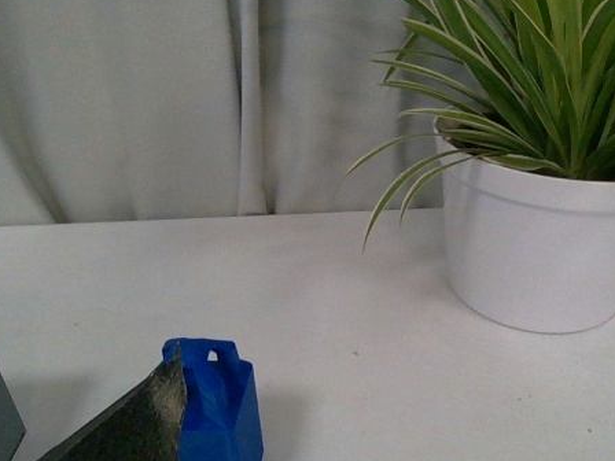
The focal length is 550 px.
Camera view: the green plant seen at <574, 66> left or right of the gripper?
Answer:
Right.
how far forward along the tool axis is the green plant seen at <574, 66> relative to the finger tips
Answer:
26.9 centimeters.
